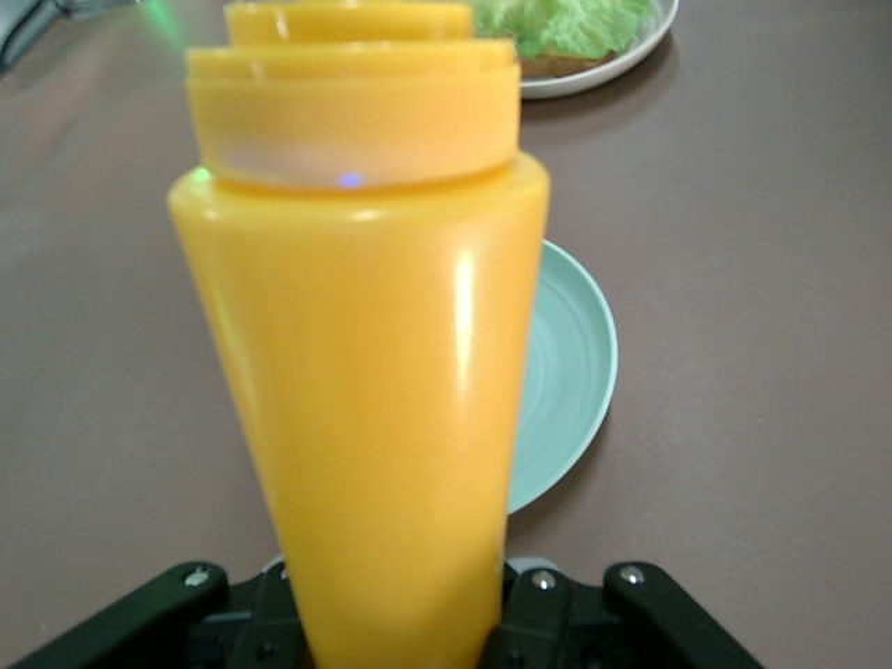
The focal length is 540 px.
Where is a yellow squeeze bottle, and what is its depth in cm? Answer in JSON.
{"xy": [360, 209], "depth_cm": 5.8}
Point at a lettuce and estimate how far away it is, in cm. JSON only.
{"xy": [587, 28], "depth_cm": 42.2}
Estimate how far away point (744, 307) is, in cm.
29.4
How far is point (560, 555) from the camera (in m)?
0.250
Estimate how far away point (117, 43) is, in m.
0.743
